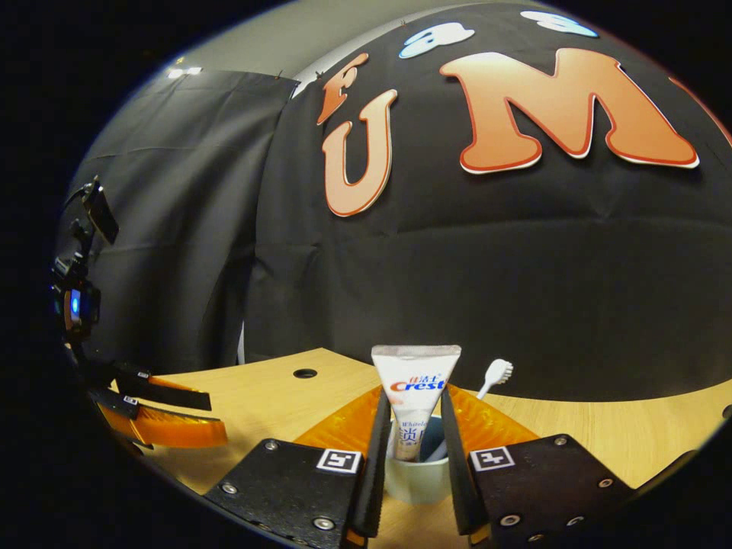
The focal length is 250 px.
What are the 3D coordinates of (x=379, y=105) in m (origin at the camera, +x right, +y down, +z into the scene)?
(0.004, -0.420, 0.416)

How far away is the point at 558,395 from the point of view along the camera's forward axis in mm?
221

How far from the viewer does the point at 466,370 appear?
33.5 cm

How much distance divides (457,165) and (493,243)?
0.463 ft

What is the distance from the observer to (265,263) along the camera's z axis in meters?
0.74

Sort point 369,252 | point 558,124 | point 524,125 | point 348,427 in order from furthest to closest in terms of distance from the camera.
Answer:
point 369,252 > point 524,125 > point 558,124 > point 348,427

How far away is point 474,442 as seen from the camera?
0.07m

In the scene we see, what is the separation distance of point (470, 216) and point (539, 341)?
8.40 inches

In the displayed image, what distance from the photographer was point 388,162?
40.8 centimetres

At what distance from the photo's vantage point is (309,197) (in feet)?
2.18

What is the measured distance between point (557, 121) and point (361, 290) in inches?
18.71

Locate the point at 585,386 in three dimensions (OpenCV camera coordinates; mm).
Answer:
(282, 173, 191)

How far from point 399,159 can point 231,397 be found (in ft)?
1.85

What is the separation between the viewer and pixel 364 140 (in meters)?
0.46

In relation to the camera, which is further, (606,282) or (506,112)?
(506,112)

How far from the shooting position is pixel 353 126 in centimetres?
49.5

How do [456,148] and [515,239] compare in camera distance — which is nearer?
[515,239]

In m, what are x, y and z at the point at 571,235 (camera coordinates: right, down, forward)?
(0.228, -0.054, 0.201)

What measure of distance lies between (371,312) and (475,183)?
32.6 centimetres

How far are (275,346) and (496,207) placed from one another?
2.349 feet

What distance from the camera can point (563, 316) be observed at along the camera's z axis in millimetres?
219

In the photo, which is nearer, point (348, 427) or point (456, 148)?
point (348, 427)

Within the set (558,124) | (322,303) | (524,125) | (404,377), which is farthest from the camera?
(322,303)
